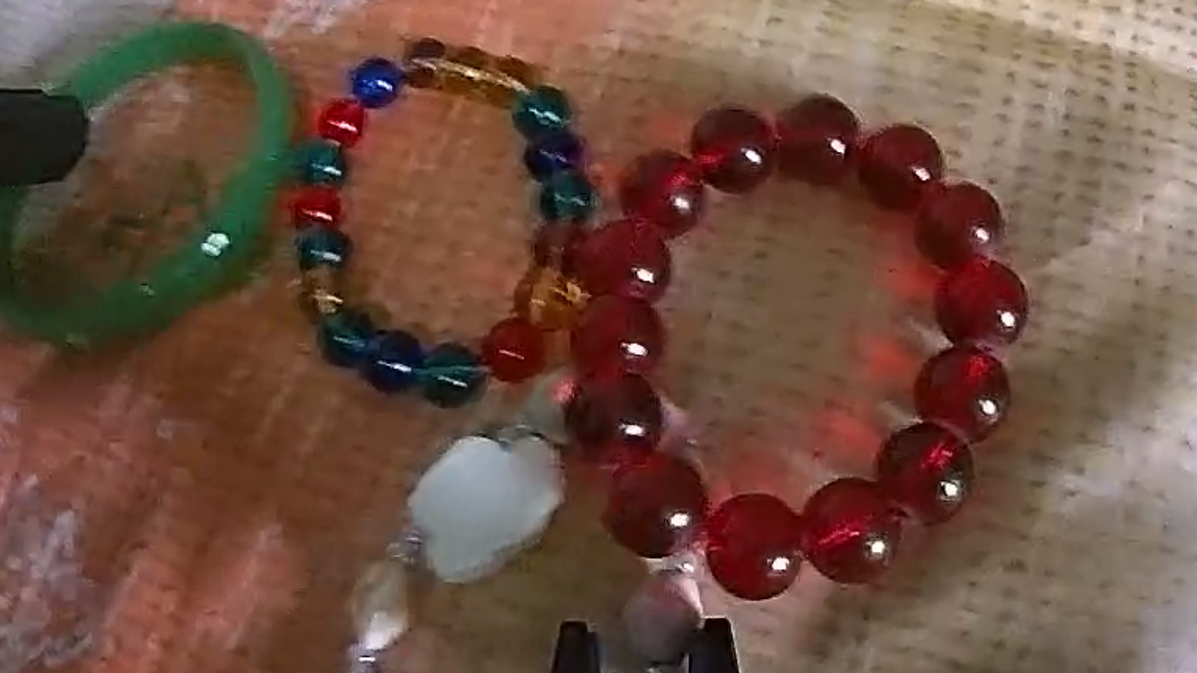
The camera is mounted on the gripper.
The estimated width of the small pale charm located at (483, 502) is 0.02 m.
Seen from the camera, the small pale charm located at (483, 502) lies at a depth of 0.13 m.
